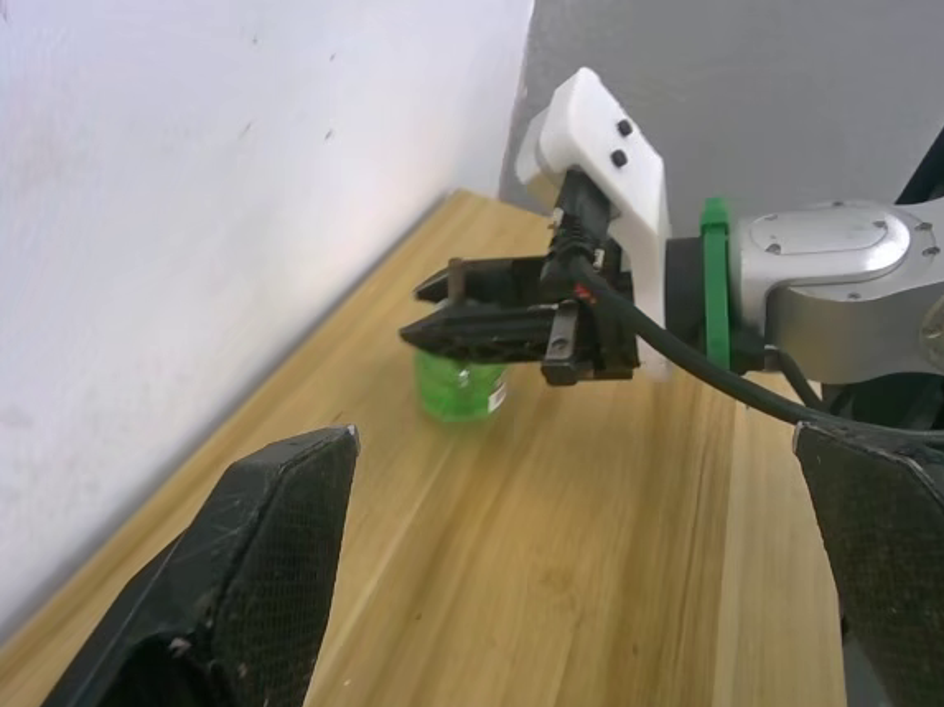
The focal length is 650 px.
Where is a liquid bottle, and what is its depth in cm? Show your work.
Position in the image: (460, 388)
Endpoints: (416, 383), (504, 398)
Apparent size = √((504 - 416)² + (398 - 383)²) = 89 px
Actual size ≈ 4.4 cm
Depth = focal length · actual size / apparent size = 650 · 4.4 / 89 = 32.1 cm
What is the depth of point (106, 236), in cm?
20.6
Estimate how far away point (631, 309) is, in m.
0.211
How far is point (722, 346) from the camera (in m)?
0.241
